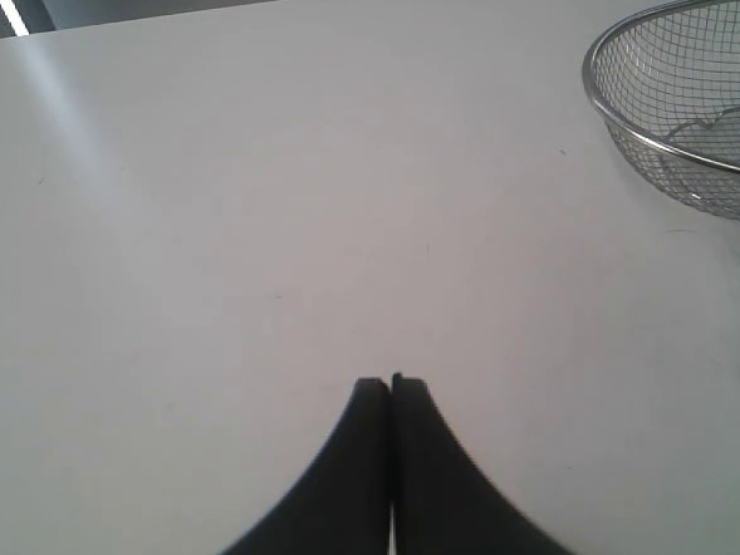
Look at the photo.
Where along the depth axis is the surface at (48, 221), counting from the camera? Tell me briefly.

Seen from the camera, the surface at (48, 221) lies at a depth of 39.7 cm.

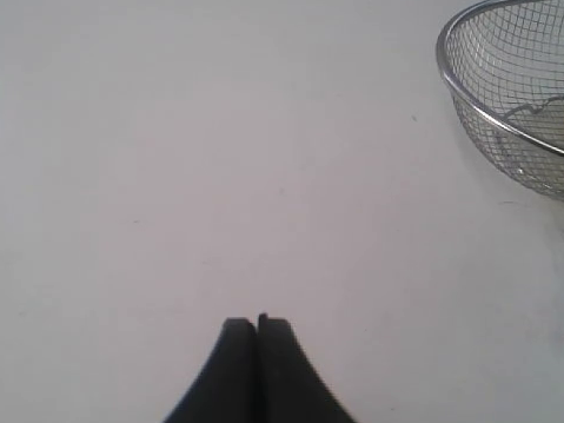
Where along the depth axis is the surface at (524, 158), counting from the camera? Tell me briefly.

Seen from the camera, the surface at (524, 158) lies at a depth of 30.7 cm.

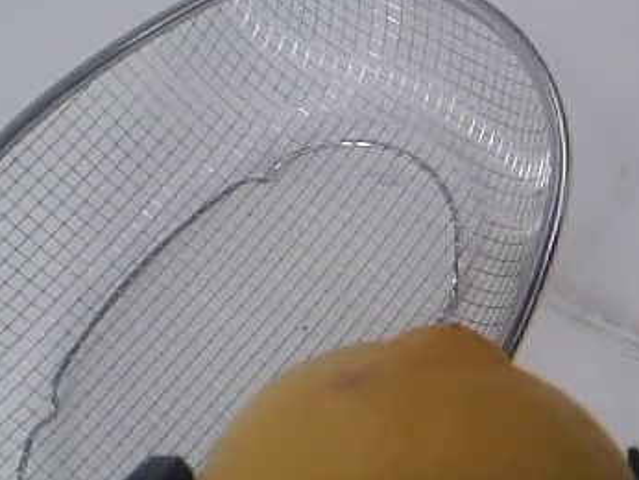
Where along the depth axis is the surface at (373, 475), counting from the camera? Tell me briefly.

Seen from the camera, the surface at (373, 475) lies at a depth of 8.7 cm.

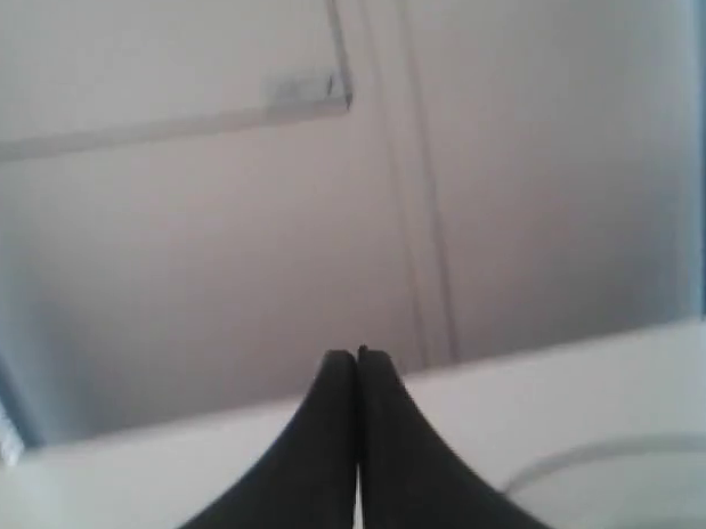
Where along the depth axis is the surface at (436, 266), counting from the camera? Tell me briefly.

Seen from the camera, the surface at (436, 266) lies at a depth of 89.0 cm.

